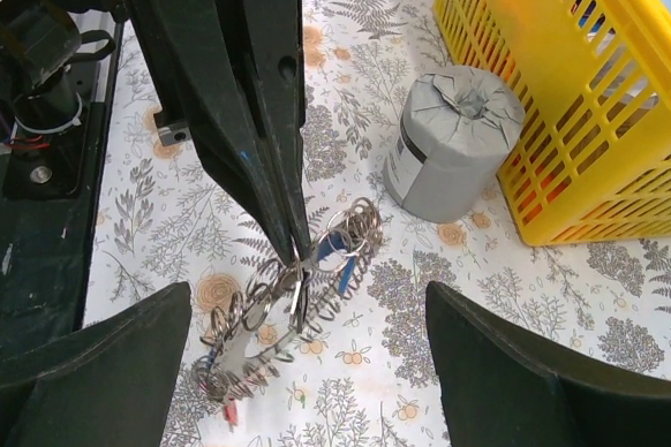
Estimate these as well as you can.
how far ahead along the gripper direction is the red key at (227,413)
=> 4.0 centimeters
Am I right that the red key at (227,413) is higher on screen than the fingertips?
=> no
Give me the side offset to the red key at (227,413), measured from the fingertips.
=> left by 6.5 centimeters
